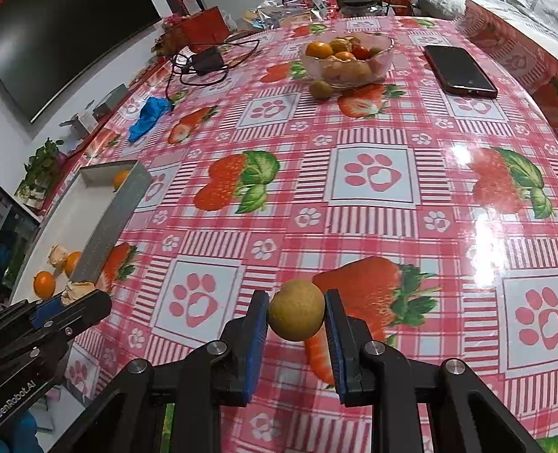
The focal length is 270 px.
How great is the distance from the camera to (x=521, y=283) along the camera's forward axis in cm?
11.7

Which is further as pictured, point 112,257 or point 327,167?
point 112,257

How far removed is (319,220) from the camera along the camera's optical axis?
7.69 inches

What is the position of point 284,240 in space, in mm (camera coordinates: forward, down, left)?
(195, 11, -4)

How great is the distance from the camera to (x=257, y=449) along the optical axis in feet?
0.383

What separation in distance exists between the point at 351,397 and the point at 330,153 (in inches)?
8.19

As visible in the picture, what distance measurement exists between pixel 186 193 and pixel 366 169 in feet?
0.585

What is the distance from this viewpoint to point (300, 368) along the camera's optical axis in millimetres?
141

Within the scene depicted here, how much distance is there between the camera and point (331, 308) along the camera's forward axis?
0.315 feet

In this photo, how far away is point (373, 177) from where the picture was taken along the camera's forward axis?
0.201 m

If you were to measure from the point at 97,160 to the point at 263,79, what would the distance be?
1.144 ft

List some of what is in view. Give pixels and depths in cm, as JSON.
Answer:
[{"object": "round tan-green fruit", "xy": [297, 309], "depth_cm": 9.8}, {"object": "bowl", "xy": [347, 57], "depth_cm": 27.8}]

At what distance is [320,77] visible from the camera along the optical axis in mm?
285

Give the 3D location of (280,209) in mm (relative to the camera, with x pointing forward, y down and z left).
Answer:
(213, -13, -1)

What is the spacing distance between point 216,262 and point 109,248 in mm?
152

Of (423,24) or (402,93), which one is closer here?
(402,93)

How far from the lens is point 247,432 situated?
12.5 cm

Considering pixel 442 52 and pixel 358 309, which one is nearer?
pixel 358 309
